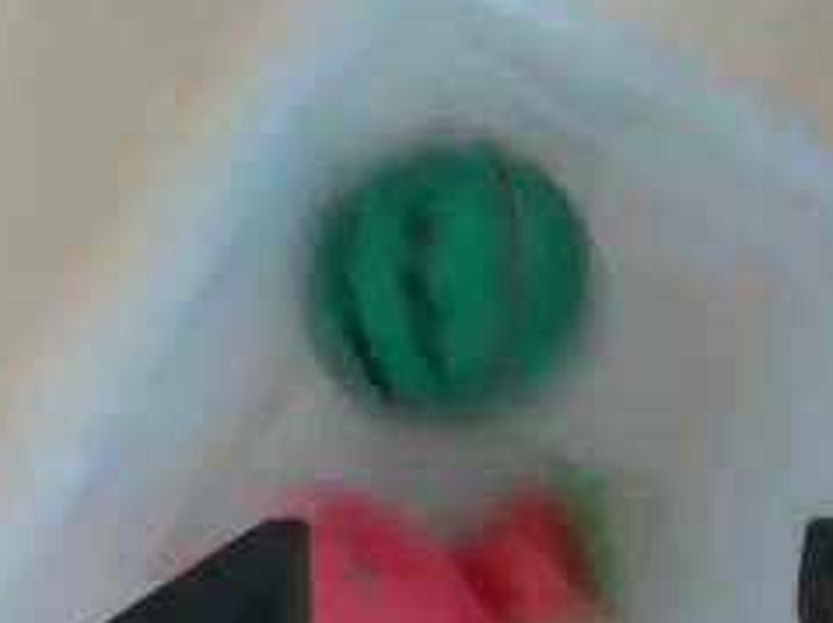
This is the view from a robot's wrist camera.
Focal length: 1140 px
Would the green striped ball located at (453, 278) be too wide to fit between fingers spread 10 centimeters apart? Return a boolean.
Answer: False
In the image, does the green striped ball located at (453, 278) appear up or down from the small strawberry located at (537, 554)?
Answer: Up
